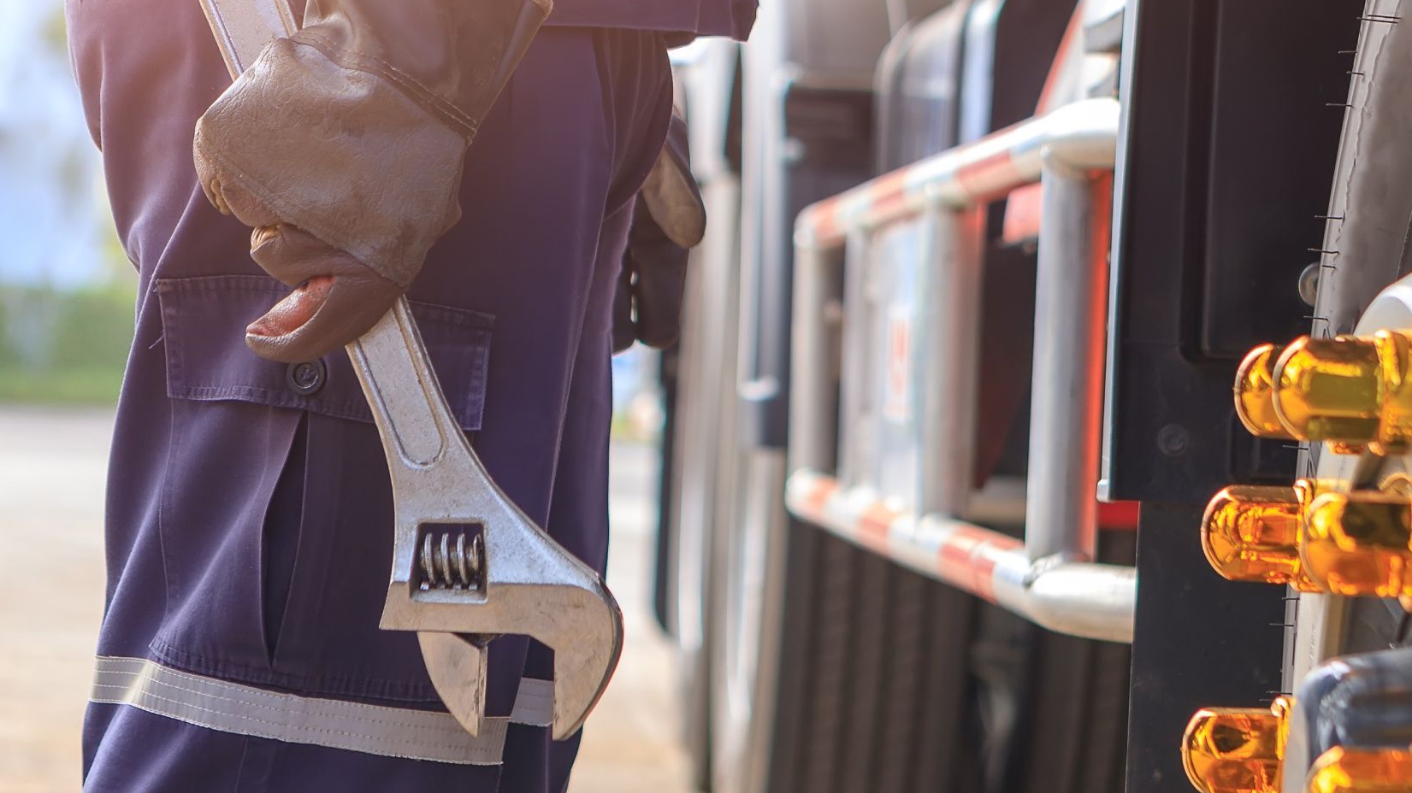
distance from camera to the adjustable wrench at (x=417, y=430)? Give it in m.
1.239 meters
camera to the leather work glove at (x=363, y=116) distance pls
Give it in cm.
119.1 centimeters
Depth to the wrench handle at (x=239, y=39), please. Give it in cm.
124.4 centimeters
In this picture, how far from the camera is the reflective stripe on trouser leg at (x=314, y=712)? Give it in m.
1.264 meters
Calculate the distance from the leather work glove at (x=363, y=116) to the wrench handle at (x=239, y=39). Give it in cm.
8.3 centimeters
